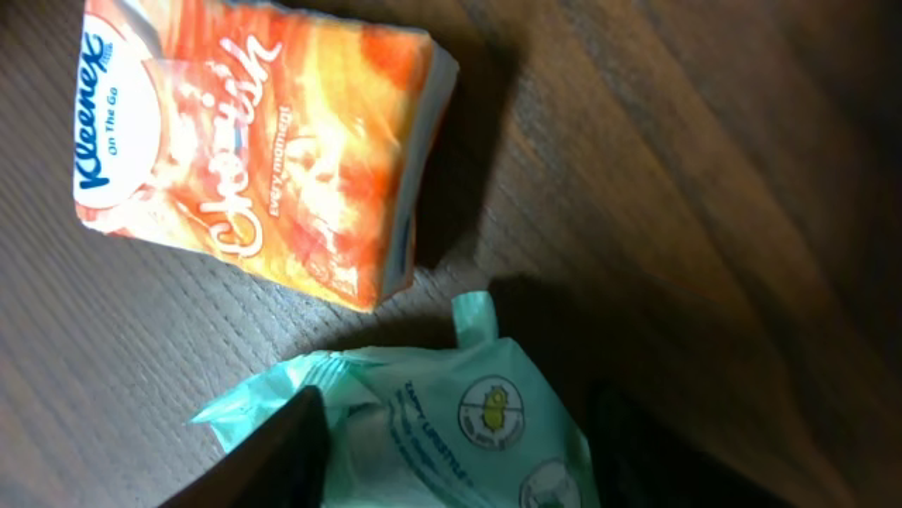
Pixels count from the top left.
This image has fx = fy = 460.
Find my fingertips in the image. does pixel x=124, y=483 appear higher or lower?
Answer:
lower
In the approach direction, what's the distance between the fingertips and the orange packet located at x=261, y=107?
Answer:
1.2 centimeters
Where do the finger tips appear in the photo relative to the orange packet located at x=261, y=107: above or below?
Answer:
below
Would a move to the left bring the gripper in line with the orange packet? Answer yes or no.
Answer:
yes
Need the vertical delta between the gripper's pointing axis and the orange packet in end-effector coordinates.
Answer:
6.1 centimeters up
